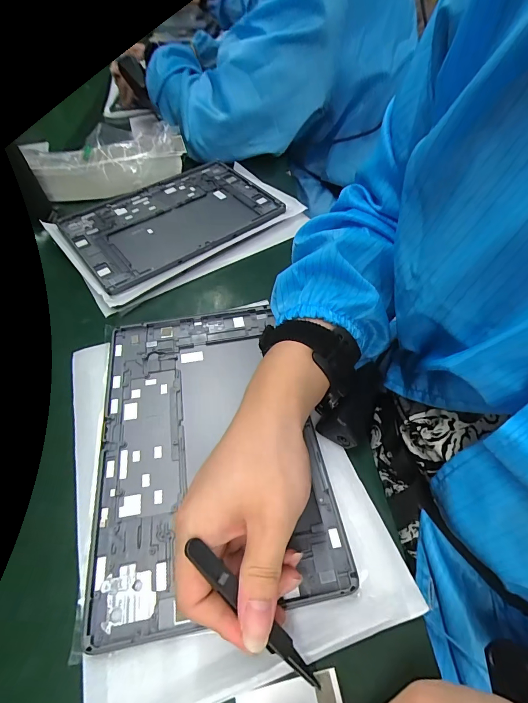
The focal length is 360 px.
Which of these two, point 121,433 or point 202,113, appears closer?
point 121,433

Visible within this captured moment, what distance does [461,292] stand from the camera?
194 mm

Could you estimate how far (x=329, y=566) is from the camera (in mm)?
232

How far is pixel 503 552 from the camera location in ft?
0.693

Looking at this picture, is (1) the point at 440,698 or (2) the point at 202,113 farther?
(2) the point at 202,113

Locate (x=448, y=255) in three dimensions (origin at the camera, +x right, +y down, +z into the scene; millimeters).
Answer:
(100, -52, 196)

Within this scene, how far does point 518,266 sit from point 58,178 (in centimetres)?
56.9

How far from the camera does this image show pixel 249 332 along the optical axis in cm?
36.0

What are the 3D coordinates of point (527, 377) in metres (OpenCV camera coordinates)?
(0.125, 0.012, 0.169)

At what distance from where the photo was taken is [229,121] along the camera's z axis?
537mm

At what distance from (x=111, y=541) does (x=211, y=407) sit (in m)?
0.119

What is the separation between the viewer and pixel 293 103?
0.572 meters

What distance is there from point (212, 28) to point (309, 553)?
5.354 feet

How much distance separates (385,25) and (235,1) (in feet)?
3.106

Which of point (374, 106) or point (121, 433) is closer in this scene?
point (121, 433)

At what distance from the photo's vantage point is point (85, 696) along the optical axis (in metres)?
0.196

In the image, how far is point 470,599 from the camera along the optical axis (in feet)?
0.944

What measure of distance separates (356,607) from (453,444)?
0.121 metres

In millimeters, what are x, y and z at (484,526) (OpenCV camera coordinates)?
(135, 107, 219)

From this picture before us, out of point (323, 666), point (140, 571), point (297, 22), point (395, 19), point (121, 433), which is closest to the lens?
point (323, 666)

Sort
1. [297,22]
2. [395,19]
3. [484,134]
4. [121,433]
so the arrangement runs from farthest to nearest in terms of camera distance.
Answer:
[395,19] → [297,22] → [121,433] → [484,134]

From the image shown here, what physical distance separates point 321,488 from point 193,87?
61.1 centimetres

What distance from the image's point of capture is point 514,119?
0.158m
